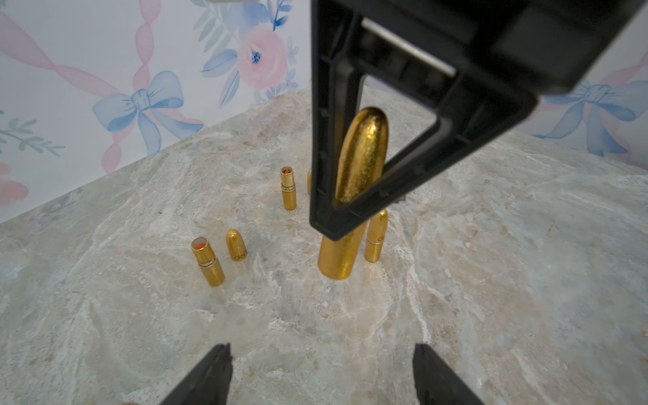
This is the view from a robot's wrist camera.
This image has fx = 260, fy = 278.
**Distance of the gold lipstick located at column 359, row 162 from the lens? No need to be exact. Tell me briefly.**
Depth: 103 mm.

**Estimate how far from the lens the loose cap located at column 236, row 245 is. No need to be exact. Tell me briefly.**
I'd estimate 300 mm.

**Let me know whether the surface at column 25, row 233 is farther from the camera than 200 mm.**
Yes

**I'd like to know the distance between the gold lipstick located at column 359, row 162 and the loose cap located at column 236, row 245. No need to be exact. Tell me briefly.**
roughly 236 mm

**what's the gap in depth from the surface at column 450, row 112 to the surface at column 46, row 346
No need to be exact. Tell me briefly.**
176 mm, approximately.

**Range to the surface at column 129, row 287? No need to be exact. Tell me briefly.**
Approximately 289 mm.

